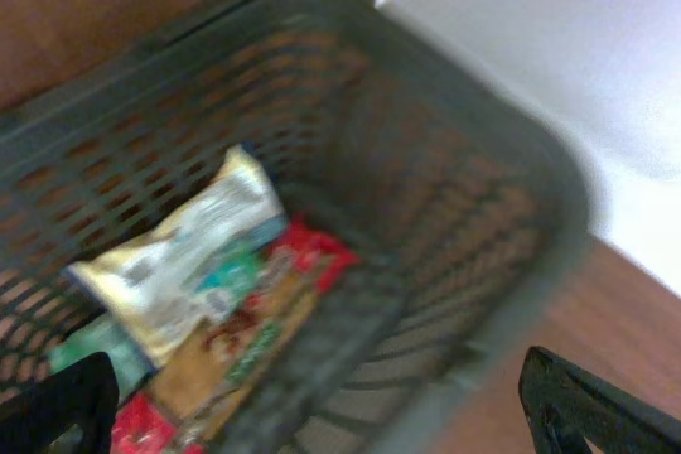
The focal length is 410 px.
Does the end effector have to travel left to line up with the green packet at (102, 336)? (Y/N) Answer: Y
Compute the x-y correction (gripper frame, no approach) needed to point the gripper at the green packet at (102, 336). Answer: left by 22 cm and down by 20 cm
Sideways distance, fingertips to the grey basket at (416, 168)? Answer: right by 8 cm
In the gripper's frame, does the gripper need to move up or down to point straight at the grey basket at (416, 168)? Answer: down
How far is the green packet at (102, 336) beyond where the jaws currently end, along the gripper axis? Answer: 24 cm
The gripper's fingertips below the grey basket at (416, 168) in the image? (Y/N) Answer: Y
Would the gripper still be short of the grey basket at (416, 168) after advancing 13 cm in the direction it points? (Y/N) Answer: Y
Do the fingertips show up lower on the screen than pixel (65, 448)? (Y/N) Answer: N
